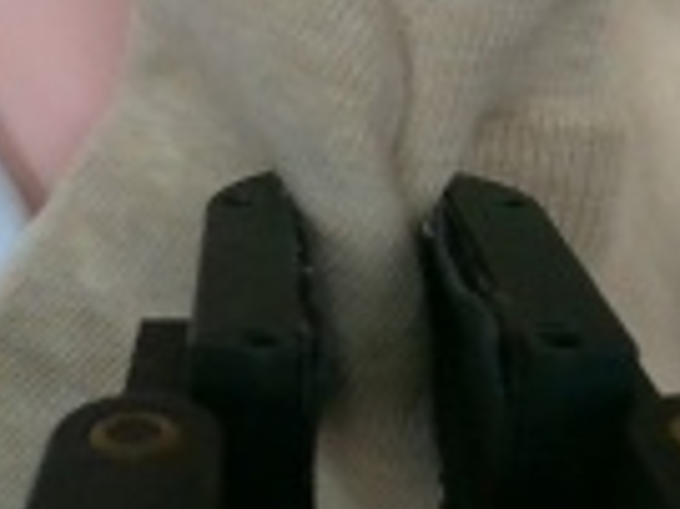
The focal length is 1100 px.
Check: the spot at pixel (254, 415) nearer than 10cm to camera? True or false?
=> true
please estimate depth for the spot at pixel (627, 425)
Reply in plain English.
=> Approximately 7.3cm.
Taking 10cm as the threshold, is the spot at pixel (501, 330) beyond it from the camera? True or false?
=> false
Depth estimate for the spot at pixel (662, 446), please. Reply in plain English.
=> Close to 7.0cm.
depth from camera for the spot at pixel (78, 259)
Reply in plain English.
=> The camera is 9.7cm from the spot at pixel (78, 259).
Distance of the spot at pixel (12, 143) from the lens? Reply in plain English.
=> 11.9cm.
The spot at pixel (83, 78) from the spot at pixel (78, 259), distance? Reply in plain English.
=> Looks like 2.7cm.
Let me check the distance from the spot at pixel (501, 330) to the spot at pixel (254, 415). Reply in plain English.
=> They're about 1.9cm apart.
